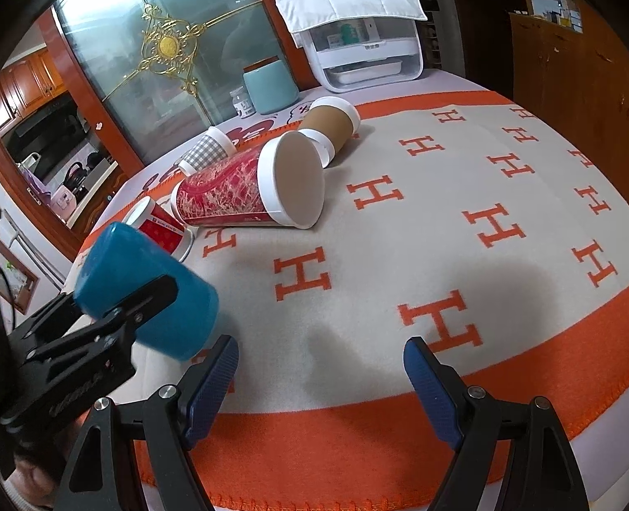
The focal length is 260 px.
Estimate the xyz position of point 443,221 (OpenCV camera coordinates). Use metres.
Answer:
(0.110, -0.031, 0.197)

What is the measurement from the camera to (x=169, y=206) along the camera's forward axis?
395 millimetres

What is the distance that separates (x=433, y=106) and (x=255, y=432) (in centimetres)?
49.7

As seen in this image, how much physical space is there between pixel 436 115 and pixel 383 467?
43.5 centimetres

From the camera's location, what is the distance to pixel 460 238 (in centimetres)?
18.2

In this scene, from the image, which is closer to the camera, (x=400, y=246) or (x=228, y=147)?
(x=400, y=246)

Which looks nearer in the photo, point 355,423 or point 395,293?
point 355,423

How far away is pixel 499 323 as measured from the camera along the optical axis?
0.132 meters

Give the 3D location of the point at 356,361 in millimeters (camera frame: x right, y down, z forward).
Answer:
(27, 67, 152)

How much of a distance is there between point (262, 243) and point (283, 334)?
0.335 ft

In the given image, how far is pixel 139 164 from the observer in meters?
0.727

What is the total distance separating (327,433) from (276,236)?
0.181m

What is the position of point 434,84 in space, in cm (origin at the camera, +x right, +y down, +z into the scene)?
(26.3, -39.3, 43.0)

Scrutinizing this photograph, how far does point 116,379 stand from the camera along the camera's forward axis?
0.240 feet

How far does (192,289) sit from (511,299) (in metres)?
0.226

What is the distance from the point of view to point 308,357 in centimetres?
16.2

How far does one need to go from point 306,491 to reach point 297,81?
814 millimetres

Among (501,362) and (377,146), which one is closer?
(501,362)

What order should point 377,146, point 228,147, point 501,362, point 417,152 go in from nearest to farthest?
point 501,362 < point 417,152 < point 377,146 < point 228,147

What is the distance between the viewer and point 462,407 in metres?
0.056

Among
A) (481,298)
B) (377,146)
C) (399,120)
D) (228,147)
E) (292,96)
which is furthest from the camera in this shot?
(292,96)

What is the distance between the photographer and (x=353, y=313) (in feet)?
0.567

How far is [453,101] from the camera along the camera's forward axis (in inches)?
13.82
